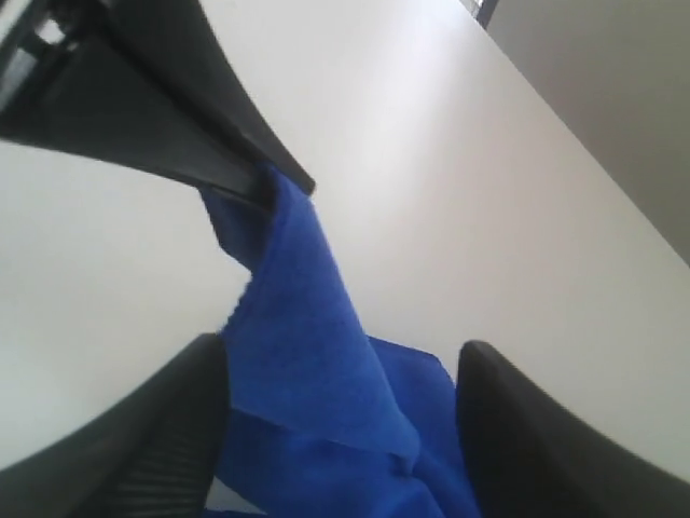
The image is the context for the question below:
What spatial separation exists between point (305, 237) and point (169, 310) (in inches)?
10.99

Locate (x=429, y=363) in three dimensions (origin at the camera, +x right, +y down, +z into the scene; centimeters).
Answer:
(6.5, 9.4, 40.0)

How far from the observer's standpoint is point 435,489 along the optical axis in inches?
13.55

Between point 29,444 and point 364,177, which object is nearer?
point 29,444

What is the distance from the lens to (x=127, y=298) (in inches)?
15.45

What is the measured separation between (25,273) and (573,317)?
16.83 inches

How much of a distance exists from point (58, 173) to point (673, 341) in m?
0.529

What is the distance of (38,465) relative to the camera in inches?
2.65

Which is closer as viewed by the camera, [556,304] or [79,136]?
[79,136]

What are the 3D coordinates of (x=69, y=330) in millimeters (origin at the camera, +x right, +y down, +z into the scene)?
(-190, 64, 372)

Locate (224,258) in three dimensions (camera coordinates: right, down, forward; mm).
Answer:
(-95, 16, 424)

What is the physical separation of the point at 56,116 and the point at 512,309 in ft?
1.285

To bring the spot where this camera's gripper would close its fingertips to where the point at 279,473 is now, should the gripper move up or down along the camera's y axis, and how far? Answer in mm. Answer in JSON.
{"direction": "down", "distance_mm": 105}

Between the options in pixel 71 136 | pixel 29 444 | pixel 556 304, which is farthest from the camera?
pixel 556 304

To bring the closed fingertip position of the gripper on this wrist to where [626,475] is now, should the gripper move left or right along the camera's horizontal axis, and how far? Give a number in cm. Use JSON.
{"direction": "right", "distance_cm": 3.7}

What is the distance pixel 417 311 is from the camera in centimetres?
42.5

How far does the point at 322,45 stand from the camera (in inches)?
23.50

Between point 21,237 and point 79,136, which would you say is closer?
point 79,136

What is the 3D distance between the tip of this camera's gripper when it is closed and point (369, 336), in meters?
0.290

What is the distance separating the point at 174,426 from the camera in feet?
0.275

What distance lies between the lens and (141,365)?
36.6 centimetres

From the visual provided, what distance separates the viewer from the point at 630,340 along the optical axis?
0.440 metres

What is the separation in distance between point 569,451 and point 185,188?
1.388ft

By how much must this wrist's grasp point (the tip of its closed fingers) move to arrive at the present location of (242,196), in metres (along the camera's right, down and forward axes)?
(-0.027, -0.043, 0.023)

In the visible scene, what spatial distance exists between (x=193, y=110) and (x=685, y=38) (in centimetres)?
74.6

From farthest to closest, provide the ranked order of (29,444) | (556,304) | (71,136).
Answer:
(556,304), (29,444), (71,136)

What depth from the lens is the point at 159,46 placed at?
0.383ft
